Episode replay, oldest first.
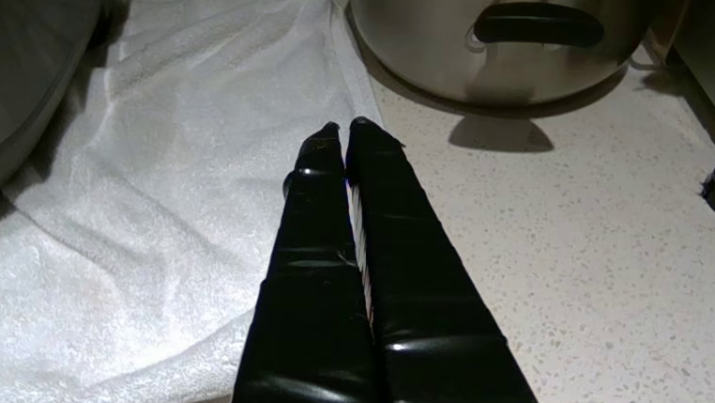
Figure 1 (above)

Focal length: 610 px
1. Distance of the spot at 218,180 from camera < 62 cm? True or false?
true
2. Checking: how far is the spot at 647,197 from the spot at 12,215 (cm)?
44.3 cm
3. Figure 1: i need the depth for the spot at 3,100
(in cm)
34.3 cm
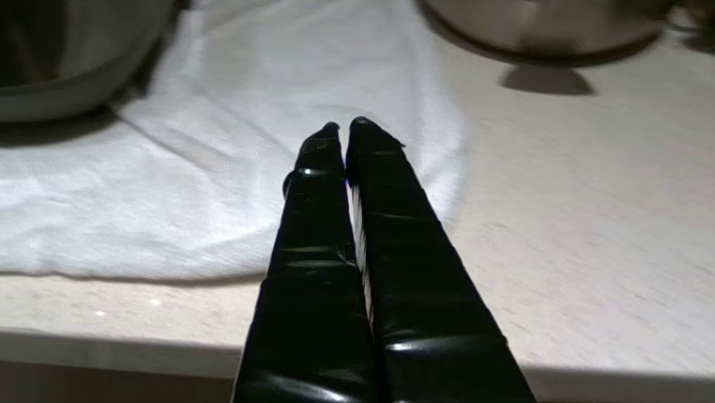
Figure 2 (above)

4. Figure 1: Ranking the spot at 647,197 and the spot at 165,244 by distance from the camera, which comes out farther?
the spot at 647,197
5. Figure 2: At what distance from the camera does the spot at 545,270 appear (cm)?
39.8 cm
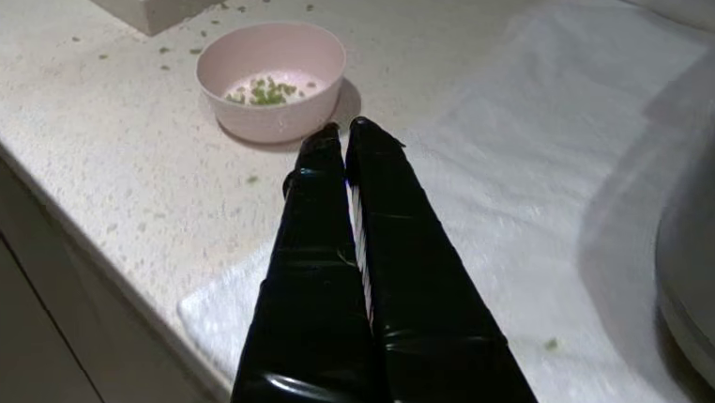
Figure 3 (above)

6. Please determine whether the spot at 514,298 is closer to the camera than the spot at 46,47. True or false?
true
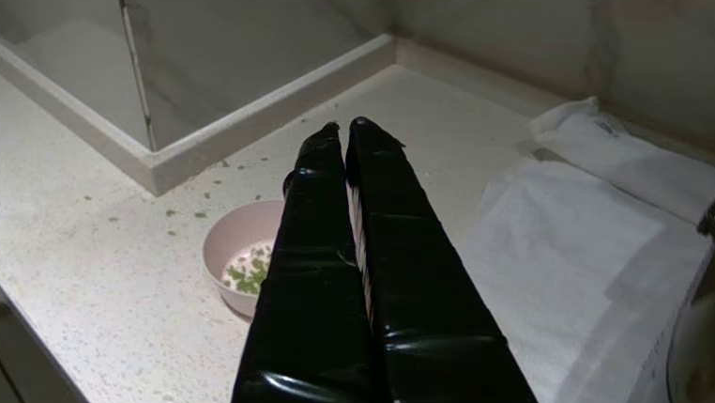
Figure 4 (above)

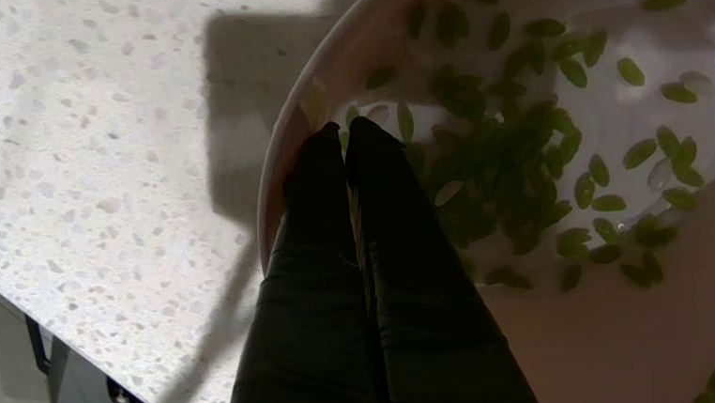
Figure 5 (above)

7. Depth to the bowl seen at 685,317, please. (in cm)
15.1 cm
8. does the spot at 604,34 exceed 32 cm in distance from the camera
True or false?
false
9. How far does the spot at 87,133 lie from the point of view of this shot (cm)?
14.8 cm
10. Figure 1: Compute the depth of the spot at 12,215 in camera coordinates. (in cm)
38.8 cm
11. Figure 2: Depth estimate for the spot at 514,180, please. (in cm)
44.9 cm
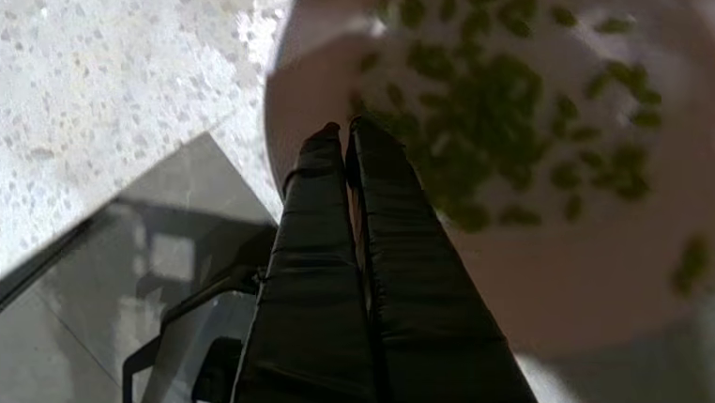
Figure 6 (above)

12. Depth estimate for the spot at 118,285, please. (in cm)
128.5 cm
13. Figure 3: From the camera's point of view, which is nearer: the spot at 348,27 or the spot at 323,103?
the spot at 323,103
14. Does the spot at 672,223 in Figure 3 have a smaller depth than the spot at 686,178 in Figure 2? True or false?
true
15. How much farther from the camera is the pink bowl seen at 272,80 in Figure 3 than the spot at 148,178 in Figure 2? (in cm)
10.8 cm
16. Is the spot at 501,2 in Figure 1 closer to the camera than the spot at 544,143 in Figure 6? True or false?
false
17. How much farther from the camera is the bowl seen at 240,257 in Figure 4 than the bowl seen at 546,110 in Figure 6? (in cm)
40.3 cm
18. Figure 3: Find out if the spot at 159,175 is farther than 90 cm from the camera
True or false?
false
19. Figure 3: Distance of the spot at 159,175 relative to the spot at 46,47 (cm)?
24.1 cm
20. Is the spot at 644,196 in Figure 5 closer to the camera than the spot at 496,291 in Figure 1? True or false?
true
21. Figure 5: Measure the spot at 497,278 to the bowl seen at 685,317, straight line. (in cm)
4.3 cm
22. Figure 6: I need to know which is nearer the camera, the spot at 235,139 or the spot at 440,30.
the spot at 440,30
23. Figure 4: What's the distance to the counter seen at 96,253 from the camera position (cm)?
57.6 cm
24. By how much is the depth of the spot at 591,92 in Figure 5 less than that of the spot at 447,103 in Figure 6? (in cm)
3.9 cm
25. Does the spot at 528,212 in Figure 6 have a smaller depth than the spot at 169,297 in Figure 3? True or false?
true
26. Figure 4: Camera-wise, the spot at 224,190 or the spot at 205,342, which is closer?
the spot at 205,342
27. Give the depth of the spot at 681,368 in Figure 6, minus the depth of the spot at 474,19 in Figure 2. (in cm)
-32.1 cm
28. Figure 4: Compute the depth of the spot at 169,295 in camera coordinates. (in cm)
54.1 cm
